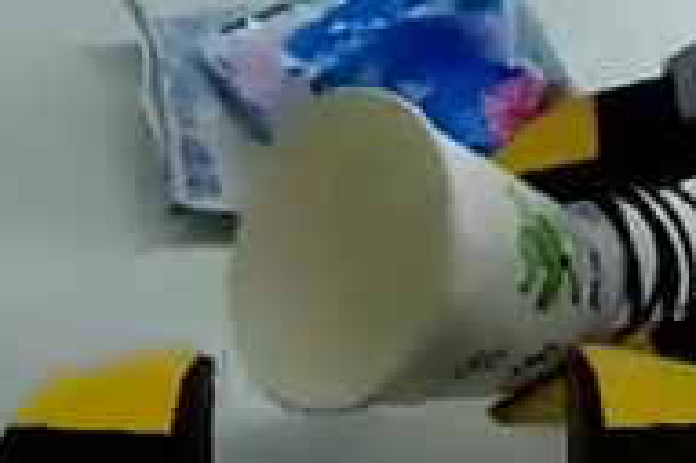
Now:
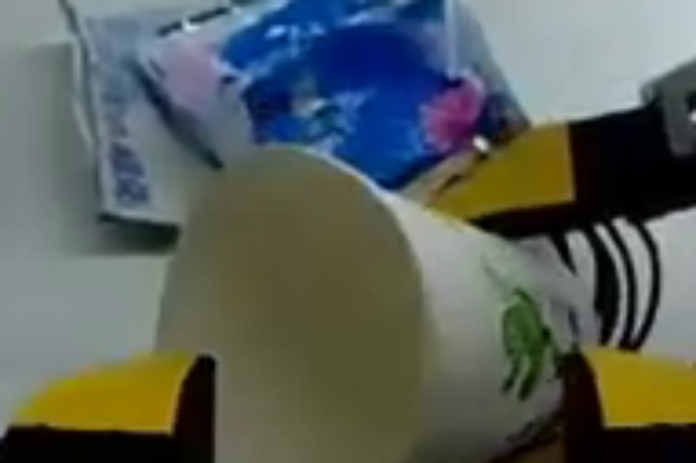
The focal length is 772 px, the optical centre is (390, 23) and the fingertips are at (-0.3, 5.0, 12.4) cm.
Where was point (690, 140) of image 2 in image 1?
out of view
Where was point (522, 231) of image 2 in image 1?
[568, 194]
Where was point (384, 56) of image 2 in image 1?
[444, 48]
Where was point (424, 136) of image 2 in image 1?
[485, 125]
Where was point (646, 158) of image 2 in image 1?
[661, 123]
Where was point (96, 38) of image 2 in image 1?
[164, 36]
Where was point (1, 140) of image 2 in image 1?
[73, 137]
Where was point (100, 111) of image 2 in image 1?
[169, 105]
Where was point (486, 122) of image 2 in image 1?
[543, 108]
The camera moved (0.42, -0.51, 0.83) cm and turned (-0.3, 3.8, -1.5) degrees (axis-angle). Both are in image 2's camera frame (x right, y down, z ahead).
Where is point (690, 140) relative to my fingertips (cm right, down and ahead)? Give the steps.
In image 1: out of view, so can't triangulate
Depth ≈ 16.5 cm
Right of the camera ≈ 6.8 cm
Down from the camera ≈ 2.7 cm
From the fingertips = (right, down, depth) - fingertips = (6.8, 2.7, 16.5) - (-0.3, 5.0, 12.4) = (7.1, -2.3, 4.1) cm
Between the fingers? no
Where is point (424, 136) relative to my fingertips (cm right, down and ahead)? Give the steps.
In image 1: (485, 125)
Lens distortion: small
With the camera's turn undone = (485, 125) rotated by (0.3, -3.8, 1.5) degrees = (431, 122)
Shift in y = 122 - 136 = -14 px
Pixels from centre = 122 - 23 = 99 px
Depth = (focal length * move down - pixels from centre * move ahead) / shift = (772 * (-0.51) - 99 * 0.83) / (-14) = (-393.72 - 82.17) / (-14) = -475.89 / (-14) = 34.0 cm
Right of the camera = (x - centre x) * depth / focal length = (424 - 390) * 34.0 / 772 = 1.5 cm
Down from the camera = (y - centre y) * depth / focal length = (136 - 23) * 34.0 / 772 = 5.0 cm
From the fingertips = (right, down, depth) - fingertips = (1.5, 5.0, 34.0) - (-0.3, 5.0, 12.4) = (1.8, 0.0, 21.6) cm
Between the fingers? no
